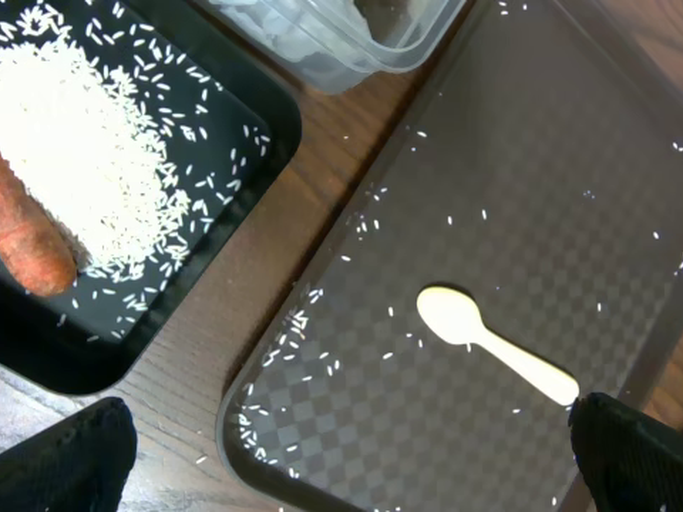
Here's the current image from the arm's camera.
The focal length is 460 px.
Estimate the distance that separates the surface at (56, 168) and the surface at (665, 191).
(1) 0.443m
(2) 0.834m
1
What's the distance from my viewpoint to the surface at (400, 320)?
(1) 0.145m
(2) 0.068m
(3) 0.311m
3
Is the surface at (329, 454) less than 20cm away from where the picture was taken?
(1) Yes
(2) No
2
